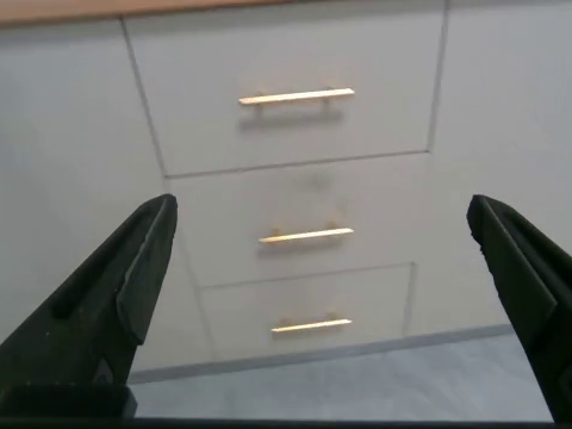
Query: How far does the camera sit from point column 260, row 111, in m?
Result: Approx. 0.555 meters.
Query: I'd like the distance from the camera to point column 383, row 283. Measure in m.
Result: Approx. 0.790 meters.
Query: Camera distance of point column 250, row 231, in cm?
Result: Approx. 67.7 centimeters.
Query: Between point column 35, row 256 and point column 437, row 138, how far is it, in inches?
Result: Approx. 27.1 inches.
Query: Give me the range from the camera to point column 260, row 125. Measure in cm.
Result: Approx. 56.8 centimeters.
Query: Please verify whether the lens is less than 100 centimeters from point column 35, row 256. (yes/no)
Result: Yes.
